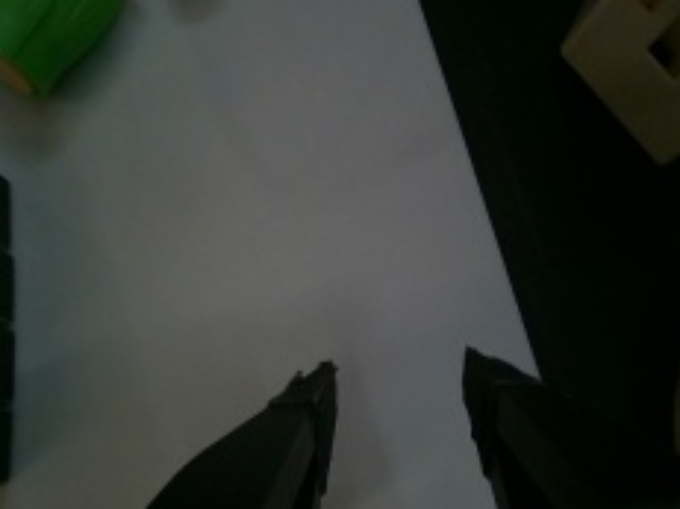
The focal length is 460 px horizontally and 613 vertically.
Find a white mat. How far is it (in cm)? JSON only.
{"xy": [266, 213], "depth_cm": 20.0}
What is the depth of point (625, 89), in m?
0.232
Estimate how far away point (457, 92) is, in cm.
22.8
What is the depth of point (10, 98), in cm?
18.5
